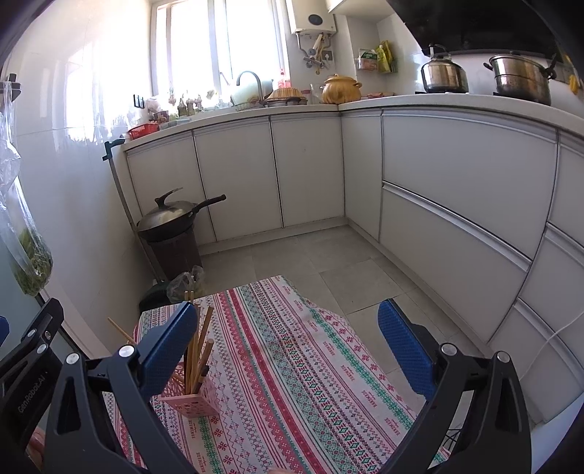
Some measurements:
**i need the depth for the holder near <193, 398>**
about 24.9 centimetres

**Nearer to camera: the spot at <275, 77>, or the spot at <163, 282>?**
the spot at <163, 282>

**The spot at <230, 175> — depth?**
about 111.6 centimetres

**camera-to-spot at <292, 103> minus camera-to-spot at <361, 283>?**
about 19.2 centimetres

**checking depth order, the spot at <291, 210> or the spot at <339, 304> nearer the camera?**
the spot at <339, 304>

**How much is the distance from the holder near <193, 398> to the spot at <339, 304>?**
about 71.1 centimetres

